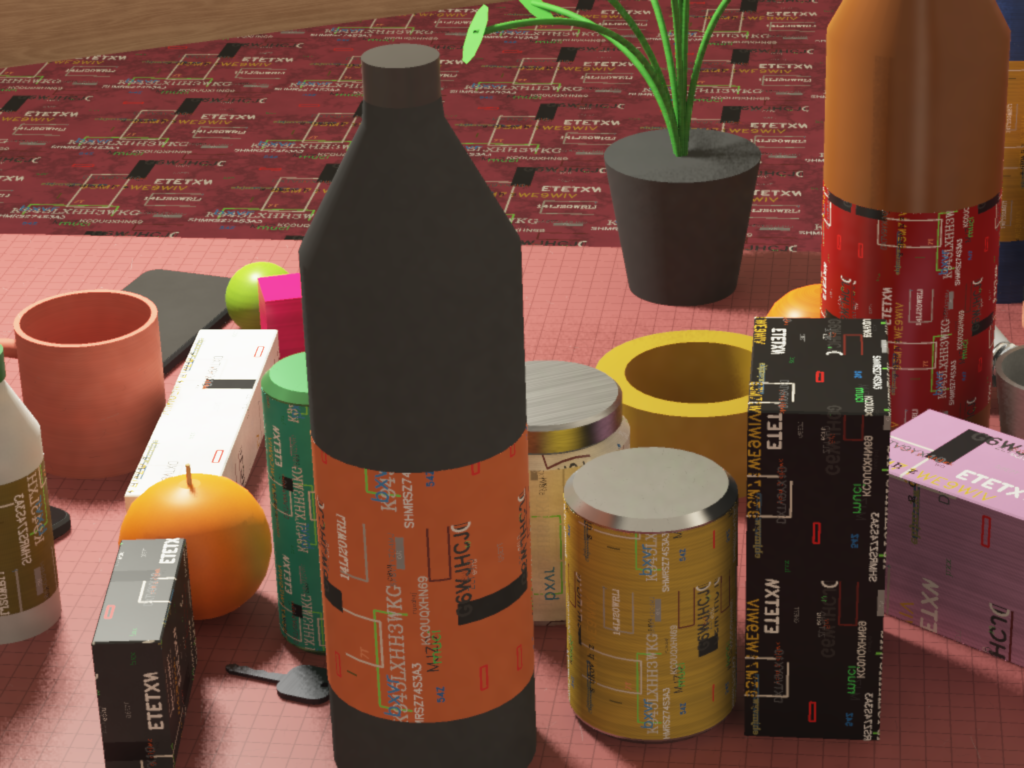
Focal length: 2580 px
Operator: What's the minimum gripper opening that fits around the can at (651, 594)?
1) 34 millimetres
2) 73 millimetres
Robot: 2) 73 millimetres
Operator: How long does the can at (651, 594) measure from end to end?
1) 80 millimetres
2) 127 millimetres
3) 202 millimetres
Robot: 2) 127 millimetres
